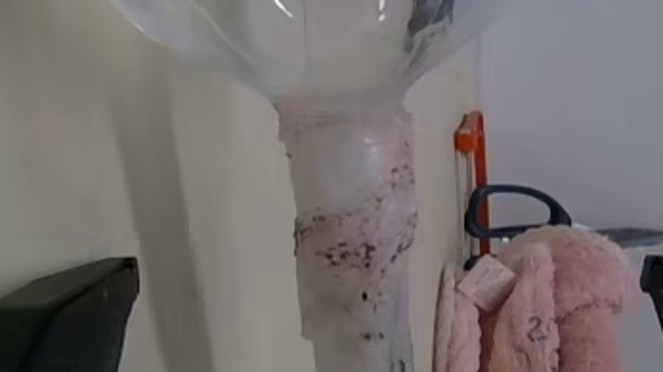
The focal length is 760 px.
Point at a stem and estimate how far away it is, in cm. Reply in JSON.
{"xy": [350, 157], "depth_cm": 9.1}
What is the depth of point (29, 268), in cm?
9.3
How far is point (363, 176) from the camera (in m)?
0.092
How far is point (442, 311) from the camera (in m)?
0.385
